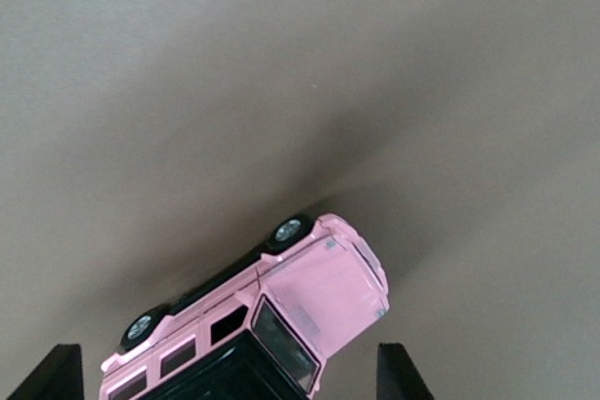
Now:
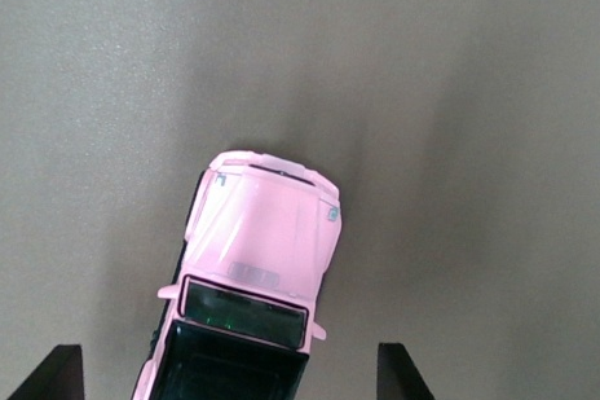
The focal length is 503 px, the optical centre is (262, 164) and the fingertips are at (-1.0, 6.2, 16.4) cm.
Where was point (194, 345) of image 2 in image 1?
[249, 353]
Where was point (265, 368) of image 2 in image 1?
[279, 395]
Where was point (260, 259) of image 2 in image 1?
[314, 312]
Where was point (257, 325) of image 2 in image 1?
[288, 360]
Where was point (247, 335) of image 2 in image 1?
[281, 365]
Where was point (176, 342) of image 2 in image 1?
[240, 345]
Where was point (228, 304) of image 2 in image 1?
[277, 332]
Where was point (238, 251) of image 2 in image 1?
[304, 297]
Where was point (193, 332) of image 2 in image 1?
[253, 344]
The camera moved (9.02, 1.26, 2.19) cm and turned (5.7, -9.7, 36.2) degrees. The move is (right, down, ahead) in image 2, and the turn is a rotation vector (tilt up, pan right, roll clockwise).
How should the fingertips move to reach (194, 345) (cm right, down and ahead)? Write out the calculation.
Same point in image 1: (249, 353)
Lens distortion: small
With the camera's turn undone = (249, 353) rotated by (-5.7, 9.7, -36.2) degrees = (470, 357)
Disparity in x = 470 − 194 = 276 px
Pixels from centre = 470 − 262 = 208 px
Depth = (focal length × move right − pixels from centre × move ahead) ÷ disparity = (503 × 9.02 − 208 × 2.19) ÷ 276 = (4537.06 − 455.52) ÷ 276 = 4081.54 ÷ 276 = 14.8 cm
Right of the camera = (x − centre x) × depth ÷ focal length = (194 − 262) × 14.8 ÷ 503 = -2.0 cm
Down from the camera = (y − centre y) × depth ÷ focal length = (345 − 164) × 14.8 ÷ 503 = 5.3 cm
From the fingertips = (right, down, depth) − fingertips = (-2.0, 5.3, 14.8) − (-1.0, 6.2, 16.4) = (-1.0, -0.9, -1.6) cm
Between the fingers? maybe
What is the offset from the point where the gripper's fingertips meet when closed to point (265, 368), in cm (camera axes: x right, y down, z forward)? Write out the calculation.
Same point in image 1: (279, 395)
Lens distortion: small
With the camera's turn undone = (279, 395) rotated by (-5.7, 9.7, -36.2) degrees = (527, 379)
Disparity in x = 527 − 265 = 262 px
Pixels from centre = 527 − 262 = 265 px
Depth = (focal length × move right − pixels from centre × move ahead) ÷ disparity = (503 × 9.02 − 265 × 2.19) ÷ 262 = (4537.06 − 580.35) ÷ 262 = 3956.71 ÷ 262 = 15.1 cm
Right of the camera = (x − centre x) × depth ÷ focal length = (265 − 262) × 15.1 ÷ 503 = 0.1 cm
Down from the camera = (y − centre y) × depth ÷ focal length = (368 − 164) × 15.1 ÷ 503 = 6.1 cm
From the fingertips = (right, down, depth) − fingertips = (0.1, 6.1, 15.1) − (-1.0, 6.2, 16.4) = (1.1, -0.1, -1.3) cm
Between the fingers? yes
